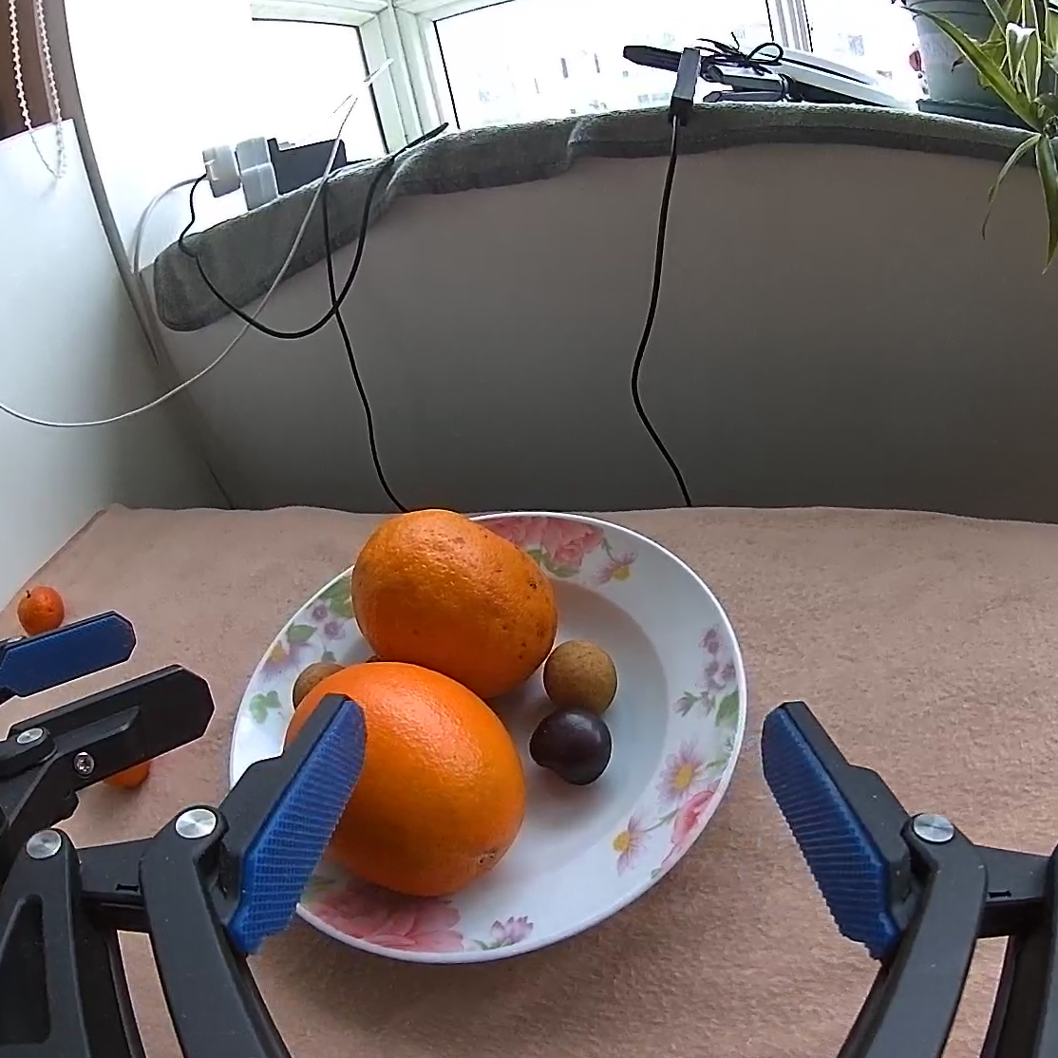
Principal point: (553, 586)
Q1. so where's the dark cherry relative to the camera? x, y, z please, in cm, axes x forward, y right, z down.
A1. (17.1, 0.4, 5.9)

